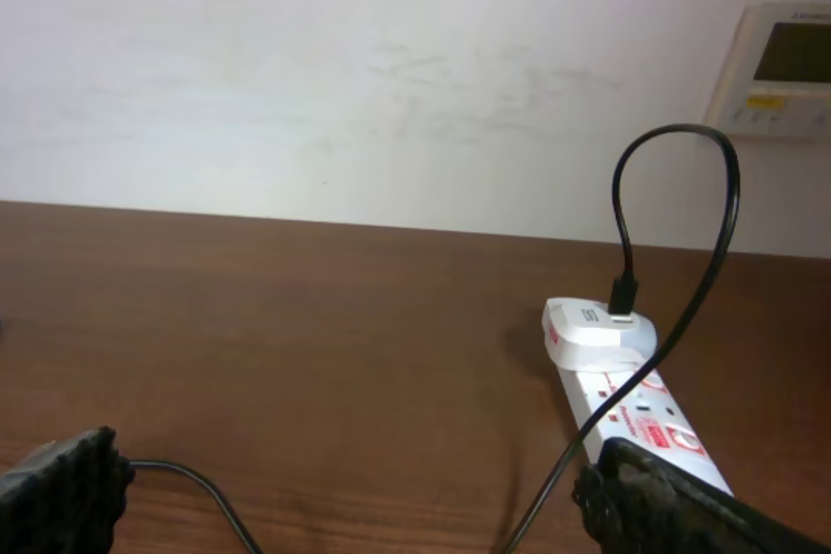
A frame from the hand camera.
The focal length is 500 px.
(1) Estimate the left/right move needed to align the gripper with the white adapter at (x=599, y=345). (Unit: centimetres)
Solution: right by 16
(2) How far away along the pointing direction is the white adapter at (x=599, y=345) from the gripper fingertips in centimetres? Just the number.
Solution: 22
